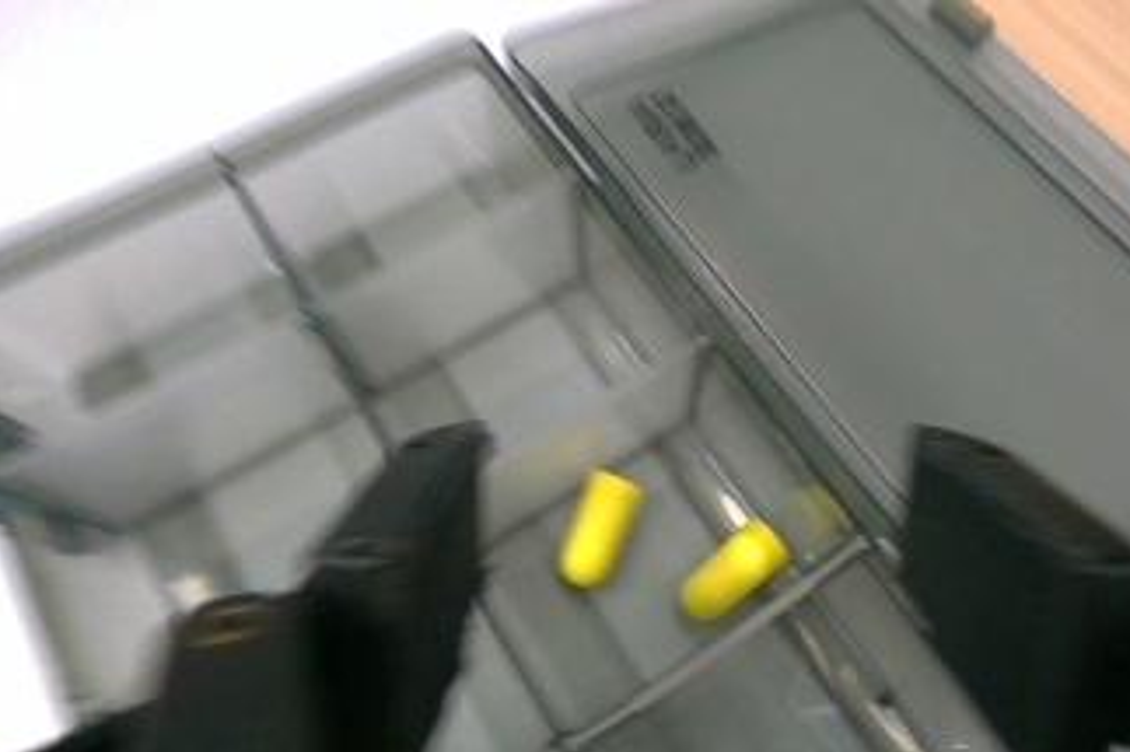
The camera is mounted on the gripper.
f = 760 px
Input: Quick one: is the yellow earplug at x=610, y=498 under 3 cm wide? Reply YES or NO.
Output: YES
